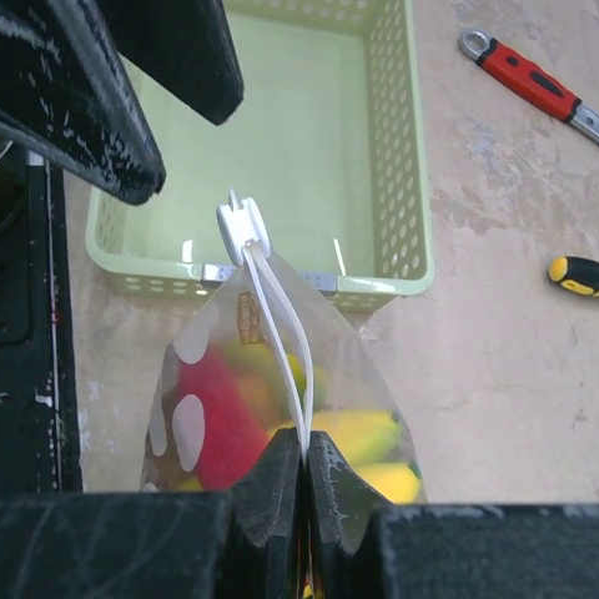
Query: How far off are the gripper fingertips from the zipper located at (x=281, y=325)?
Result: about 33 mm
